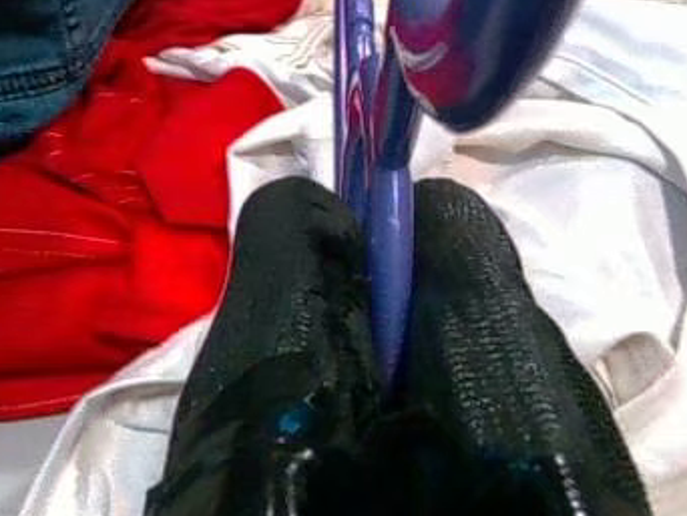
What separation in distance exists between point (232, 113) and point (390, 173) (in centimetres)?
23.3

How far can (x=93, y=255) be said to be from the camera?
0.26 meters

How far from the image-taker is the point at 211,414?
6.4cm

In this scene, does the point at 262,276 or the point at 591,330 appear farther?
the point at 591,330

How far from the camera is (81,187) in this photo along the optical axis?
0.905ft

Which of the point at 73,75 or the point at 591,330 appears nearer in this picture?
the point at 591,330

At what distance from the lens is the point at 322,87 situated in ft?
1.07

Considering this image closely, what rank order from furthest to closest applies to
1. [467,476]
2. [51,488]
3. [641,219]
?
1. [641,219]
2. [51,488]
3. [467,476]

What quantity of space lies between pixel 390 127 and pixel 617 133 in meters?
0.23

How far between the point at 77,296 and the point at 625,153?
0.19m

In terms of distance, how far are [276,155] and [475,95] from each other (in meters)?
0.24

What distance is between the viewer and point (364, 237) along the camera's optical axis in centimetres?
8.0

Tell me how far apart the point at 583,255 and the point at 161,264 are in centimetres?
13.3

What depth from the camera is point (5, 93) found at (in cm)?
29.8

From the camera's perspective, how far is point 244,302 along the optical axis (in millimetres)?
72

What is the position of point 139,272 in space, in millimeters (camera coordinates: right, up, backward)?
(-65, -4, -258)

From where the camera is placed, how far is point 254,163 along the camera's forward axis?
0.936ft

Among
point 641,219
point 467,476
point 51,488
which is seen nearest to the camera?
point 467,476

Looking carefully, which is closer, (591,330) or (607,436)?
(607,436)

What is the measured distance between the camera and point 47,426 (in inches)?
10.26

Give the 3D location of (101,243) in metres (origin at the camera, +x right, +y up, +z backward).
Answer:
(-0.079, 0.005, -0.261)

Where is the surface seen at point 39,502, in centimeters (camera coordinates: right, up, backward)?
(-7.9, -6.3, -21.5)
